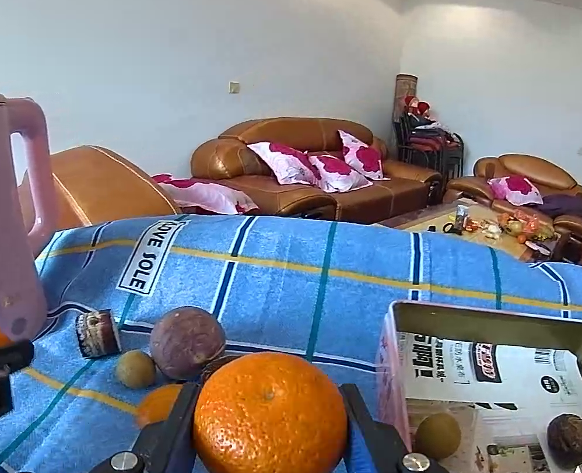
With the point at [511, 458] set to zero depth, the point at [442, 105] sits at three hundred seventy centimetres.
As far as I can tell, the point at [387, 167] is three hundred twenty-eight centimetres from the camera.
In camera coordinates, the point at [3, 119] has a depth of twenty-one centimetres.
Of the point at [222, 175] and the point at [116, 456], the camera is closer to the point at [116, 456].
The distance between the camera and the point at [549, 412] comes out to eighteen centimetres.
